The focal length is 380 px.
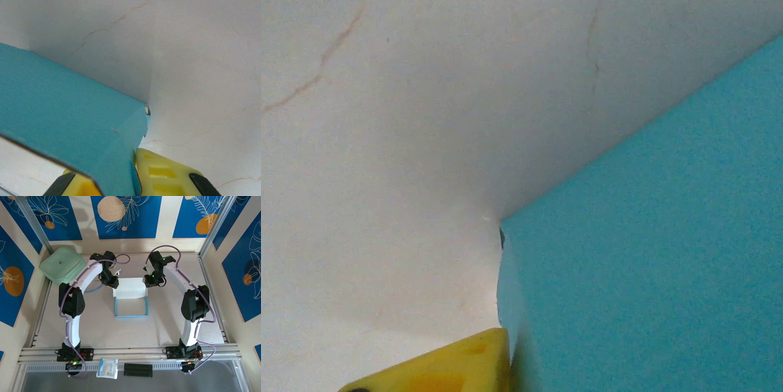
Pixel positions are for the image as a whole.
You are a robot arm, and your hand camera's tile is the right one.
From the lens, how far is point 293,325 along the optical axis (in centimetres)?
19.4

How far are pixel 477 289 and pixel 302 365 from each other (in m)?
0.100

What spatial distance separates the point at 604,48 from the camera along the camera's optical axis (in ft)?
0.610

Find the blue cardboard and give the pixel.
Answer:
(678, 264)

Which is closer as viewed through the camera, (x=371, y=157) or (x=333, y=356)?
(x=371, y=157)

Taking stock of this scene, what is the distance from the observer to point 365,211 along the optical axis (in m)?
0.185

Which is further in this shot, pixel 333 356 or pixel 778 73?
pixel 333 356

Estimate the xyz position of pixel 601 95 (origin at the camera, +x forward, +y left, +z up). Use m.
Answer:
(0.193, -0.041, 0.051)

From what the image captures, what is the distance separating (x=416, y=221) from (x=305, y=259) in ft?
0.182

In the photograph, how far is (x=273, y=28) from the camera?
0.154 metres

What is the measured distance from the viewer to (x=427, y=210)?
0.628 feet

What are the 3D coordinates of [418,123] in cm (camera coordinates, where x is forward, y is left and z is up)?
(17.8, 4.8, 3.3)

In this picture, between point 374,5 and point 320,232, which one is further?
point 320,232

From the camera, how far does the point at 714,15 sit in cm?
19.3

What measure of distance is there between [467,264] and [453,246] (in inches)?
0.53

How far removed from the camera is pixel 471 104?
18.0 cm

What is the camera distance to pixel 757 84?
0.552 ft

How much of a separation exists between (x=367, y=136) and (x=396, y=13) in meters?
0.054
